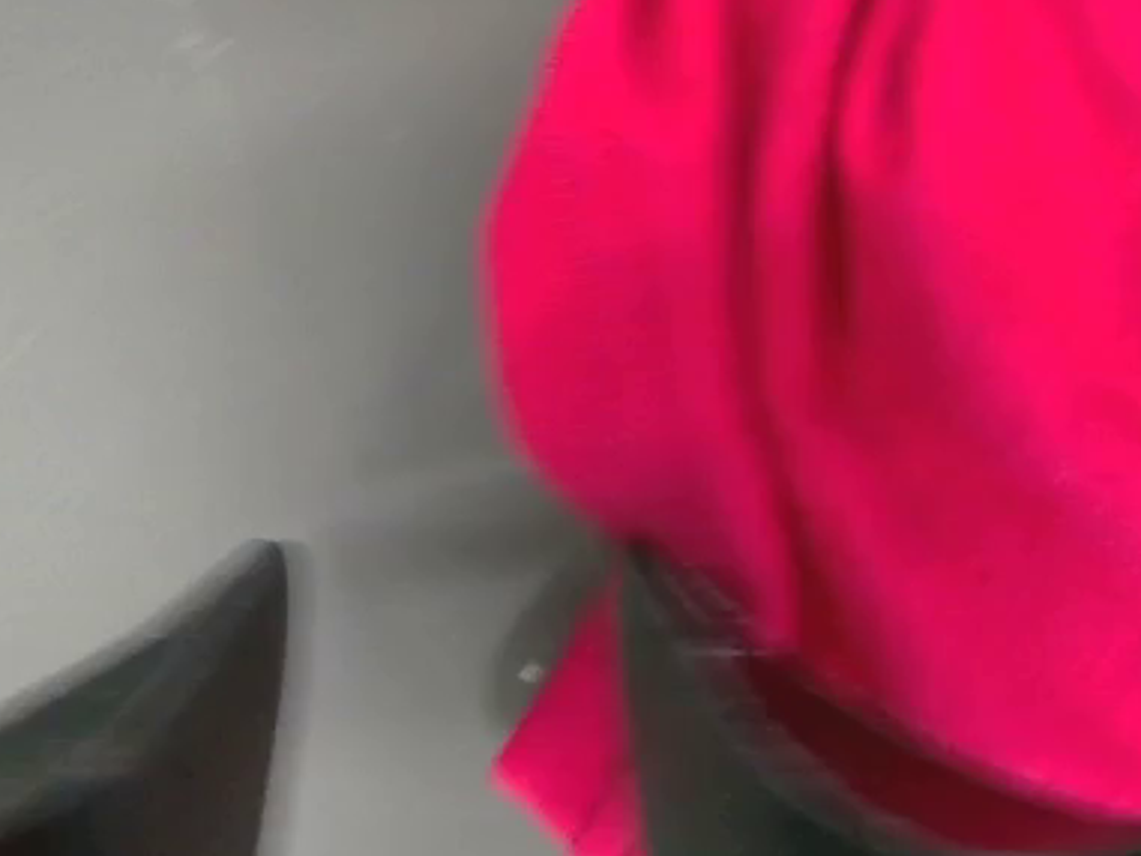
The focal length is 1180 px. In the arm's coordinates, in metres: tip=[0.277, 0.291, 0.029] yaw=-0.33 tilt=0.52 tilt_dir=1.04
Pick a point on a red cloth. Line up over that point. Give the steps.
Red cloth: at (962, 243)
Going straight down, the gripper lands at: (436, 502)
Offset right in the picture ≈ 0.046 m
Offset up in the picture ≈ 0.047 m
Picture right, in the arm's axes = (cos(yaw), sin(yaw)) = (cos(-0.33), sin(-0.33)) = (0.946, -0.324)
Picture up, in the arm's axes = (-sin(yaw), cos(yaw)) = (0.324, 0.946)
Move = offset right × picture right + offset up × picture up = 0.046 × (0.946, -0.324) + 0.047 × (0.324, 0.946) = (0.059, 0.030) m
Target = tip + move = (0.277, 0.291) + (0.059, 0.030) = (0.336, 0.321) m
Distance to move = √(0.059² + 0.030²) = 0.066 m
Lined up before moving (within 0.02 m)? 0.066 ≥ 0.02, so no
